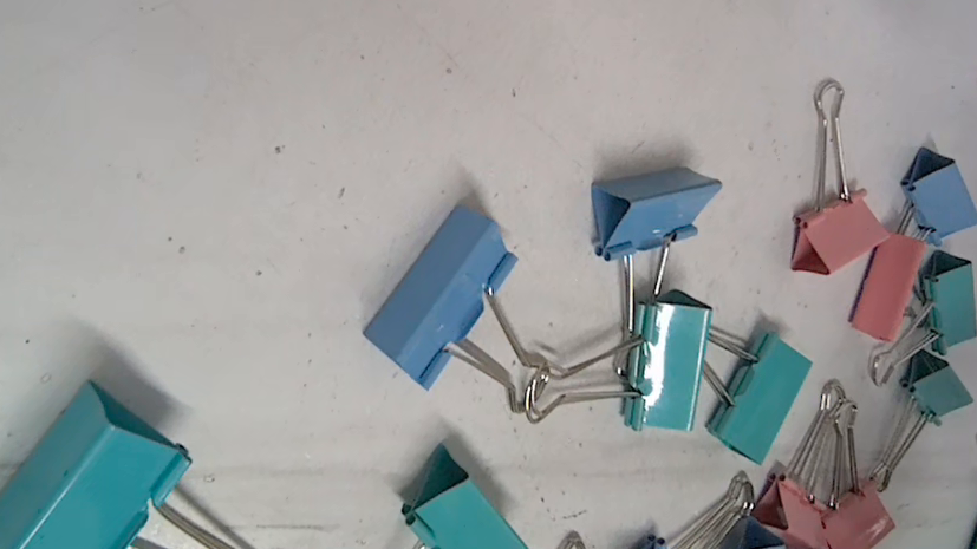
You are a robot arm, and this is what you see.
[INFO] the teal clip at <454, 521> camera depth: 27.1 centimetres.
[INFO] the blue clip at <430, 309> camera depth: 24.6 centimetres.
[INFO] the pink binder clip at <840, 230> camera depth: 38.0 centimetres.
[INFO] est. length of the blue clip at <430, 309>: 5.0 centimetres.
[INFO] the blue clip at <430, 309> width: 2.9 centimetres.
